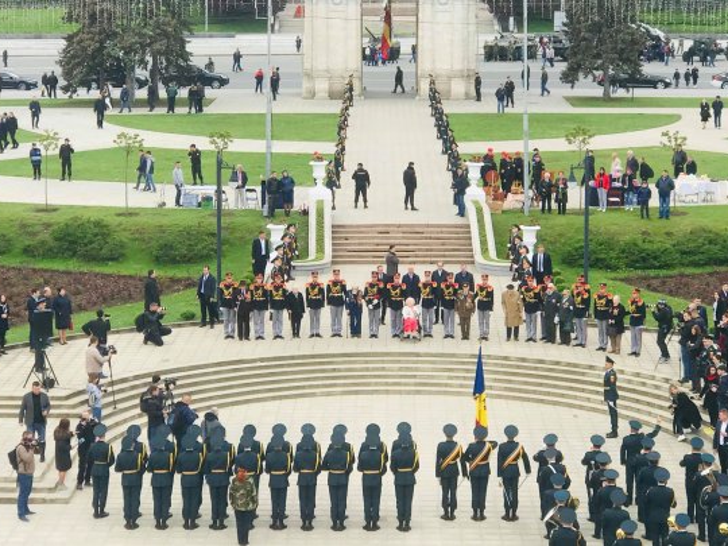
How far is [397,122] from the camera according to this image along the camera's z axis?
235 ft

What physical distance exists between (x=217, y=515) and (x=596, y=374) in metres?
10.9

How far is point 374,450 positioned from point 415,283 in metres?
11.3

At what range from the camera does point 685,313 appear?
40.7 meters

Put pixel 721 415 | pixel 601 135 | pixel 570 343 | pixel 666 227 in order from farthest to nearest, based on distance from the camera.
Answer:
pixel 601 135
pixel 666 227
pixel 570 343
pixel 721 415

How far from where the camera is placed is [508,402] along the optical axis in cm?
4070

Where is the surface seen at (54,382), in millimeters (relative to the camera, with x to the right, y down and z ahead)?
(-6350, 2241, 40006)

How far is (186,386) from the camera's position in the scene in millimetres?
40732

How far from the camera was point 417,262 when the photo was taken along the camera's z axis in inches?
1973

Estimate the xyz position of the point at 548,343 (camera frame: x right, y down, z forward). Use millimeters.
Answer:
(4062, 1548, 43188)

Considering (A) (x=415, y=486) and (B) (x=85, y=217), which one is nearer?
(A) (x=415, y=486)

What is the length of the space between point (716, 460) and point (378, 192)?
854 inches

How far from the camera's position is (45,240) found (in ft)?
174

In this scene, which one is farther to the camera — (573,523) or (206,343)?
(206,343)

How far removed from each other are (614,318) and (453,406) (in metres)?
4.26

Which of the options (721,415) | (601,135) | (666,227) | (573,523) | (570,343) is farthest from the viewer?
(601,135)

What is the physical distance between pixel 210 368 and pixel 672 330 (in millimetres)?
10101

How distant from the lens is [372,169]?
6026 centimetres

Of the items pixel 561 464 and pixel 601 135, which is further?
pixel 601 135

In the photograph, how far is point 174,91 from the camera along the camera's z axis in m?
77.7

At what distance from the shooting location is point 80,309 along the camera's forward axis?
158 ft

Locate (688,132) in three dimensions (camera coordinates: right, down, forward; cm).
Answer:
(1182, -511, 7137)

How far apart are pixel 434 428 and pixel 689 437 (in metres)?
5.02
